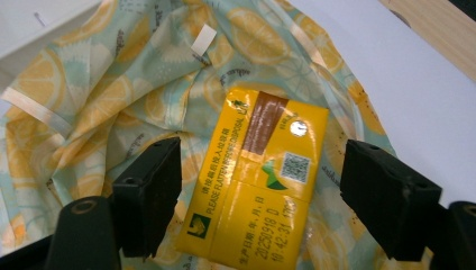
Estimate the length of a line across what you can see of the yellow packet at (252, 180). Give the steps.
Real size ≈ 3.9 cm
Edges: (202, 167), (311, 196)
Size in the image = sqrt((311 - 202)^2 + (196 - 167)^2) = 113 px
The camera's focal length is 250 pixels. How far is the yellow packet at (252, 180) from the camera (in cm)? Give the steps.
Distance from the camera = focal length * real size / size in the image = 250 * 3.9 / 113 = 8.6 cm
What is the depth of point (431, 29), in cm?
26.8
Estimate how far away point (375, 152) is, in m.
0.086
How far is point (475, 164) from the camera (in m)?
0.207
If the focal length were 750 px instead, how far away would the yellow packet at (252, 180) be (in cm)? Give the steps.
Distance from the camera = focal length * real size / size in the image = 750 * 3.9 / 113 = 25.9 cm
